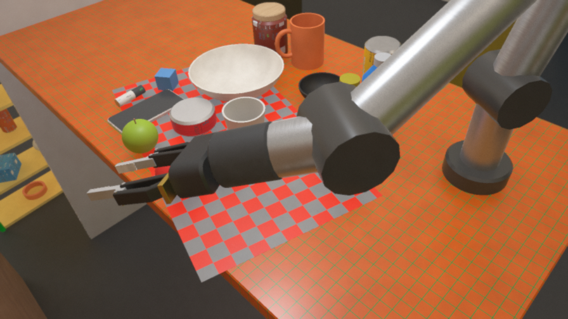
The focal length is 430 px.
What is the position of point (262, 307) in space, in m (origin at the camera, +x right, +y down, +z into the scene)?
(-0.027, 0.189, 0.544)

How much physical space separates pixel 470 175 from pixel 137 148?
54.1cm

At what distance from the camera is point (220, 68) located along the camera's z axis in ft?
3.079

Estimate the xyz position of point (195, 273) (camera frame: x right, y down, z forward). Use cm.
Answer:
(-32.2, 41.7, 155.6)

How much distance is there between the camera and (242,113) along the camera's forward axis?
2.480 ft

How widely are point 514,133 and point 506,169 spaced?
149 mm

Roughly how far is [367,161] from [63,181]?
54.64 inches

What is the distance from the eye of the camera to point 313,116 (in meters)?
0.404

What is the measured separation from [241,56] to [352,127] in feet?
2.077

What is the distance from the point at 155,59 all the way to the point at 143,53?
0.050 meters

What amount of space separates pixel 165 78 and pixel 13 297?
672mm

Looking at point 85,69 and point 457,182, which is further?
point 85,69

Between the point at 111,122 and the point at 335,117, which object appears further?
the point at 111,122

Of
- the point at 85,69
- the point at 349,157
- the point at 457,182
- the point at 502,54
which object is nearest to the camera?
the point at 349,157

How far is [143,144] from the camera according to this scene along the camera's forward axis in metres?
0.734

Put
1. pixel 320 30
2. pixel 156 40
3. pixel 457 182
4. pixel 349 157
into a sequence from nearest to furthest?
pixel 349 157 → pixel 457 182 → pixel 320 30 → pixel 156 40

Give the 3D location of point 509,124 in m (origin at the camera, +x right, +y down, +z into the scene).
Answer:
(0.301, -0.047, 0.571)

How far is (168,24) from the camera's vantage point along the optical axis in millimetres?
1154

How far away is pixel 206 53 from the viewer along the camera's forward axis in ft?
3.022

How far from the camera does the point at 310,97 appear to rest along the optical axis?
41.7 centimetres

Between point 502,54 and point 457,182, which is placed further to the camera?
point 457,182

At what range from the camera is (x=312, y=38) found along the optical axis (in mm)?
902

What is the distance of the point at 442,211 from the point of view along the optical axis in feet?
2.103
